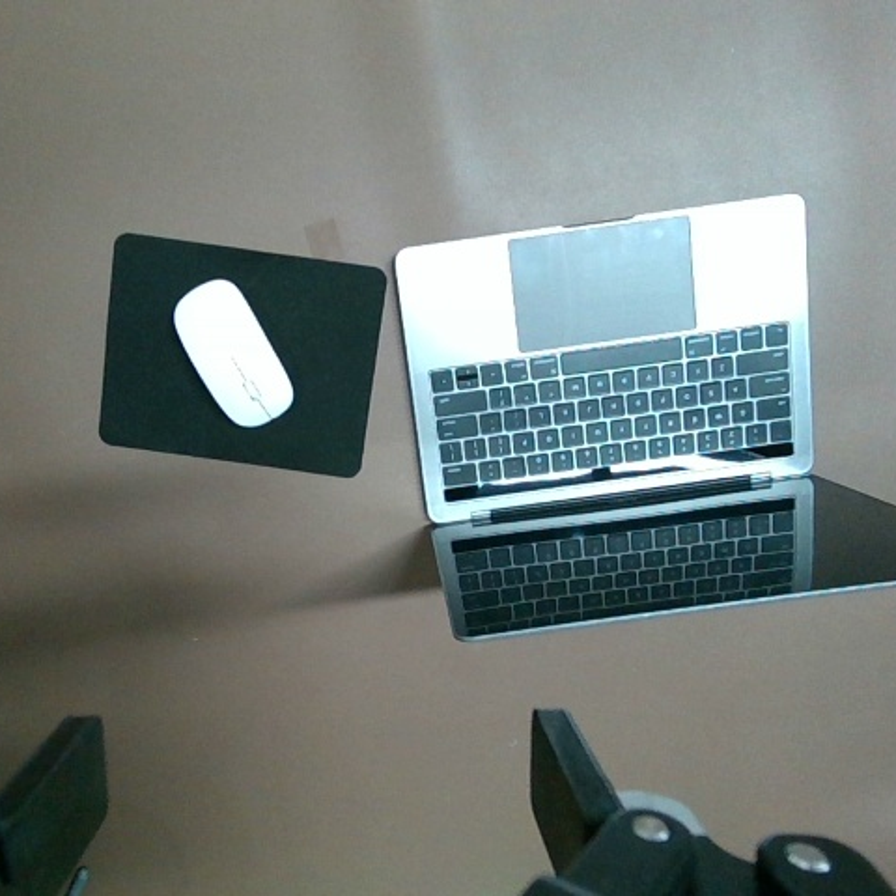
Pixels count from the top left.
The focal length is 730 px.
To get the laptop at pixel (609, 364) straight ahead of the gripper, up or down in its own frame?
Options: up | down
up
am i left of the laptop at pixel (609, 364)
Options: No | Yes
Yes
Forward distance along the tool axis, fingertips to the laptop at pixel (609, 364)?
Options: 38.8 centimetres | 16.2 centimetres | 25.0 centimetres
38.8 centimetres
